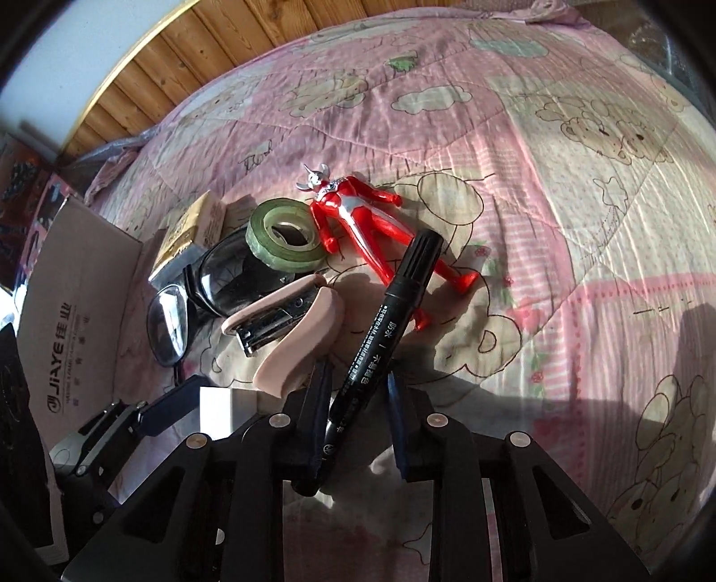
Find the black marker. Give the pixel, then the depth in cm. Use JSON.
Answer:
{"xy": [385, 331], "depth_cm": 10.9}

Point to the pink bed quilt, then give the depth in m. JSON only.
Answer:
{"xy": [560, 148], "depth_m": 0.130}

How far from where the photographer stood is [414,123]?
174 millimetres

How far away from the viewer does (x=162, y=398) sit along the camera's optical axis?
0.127 m

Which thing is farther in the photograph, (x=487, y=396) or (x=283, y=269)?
(x=283, y=269)

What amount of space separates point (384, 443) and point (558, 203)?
15.8 cm

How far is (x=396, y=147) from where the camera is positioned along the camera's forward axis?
170 millimetres

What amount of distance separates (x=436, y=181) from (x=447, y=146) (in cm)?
3.5

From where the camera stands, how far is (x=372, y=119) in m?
0.190

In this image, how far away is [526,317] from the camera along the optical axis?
0.359 feet

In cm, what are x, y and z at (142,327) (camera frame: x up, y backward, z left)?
(-2.9, -19.9, 19.7)

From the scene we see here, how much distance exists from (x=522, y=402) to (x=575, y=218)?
10.5 cm

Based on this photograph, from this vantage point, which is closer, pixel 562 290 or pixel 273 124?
pixel 562 290

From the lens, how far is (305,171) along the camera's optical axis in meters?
0.189

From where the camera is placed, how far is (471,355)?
112 millimetres

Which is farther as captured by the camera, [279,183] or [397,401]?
[279,183]

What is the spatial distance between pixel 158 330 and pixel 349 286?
143 millimetres

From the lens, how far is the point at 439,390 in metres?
0.112

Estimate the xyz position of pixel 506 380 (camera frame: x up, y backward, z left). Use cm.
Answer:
(-3.7, -10.3, -6.6)
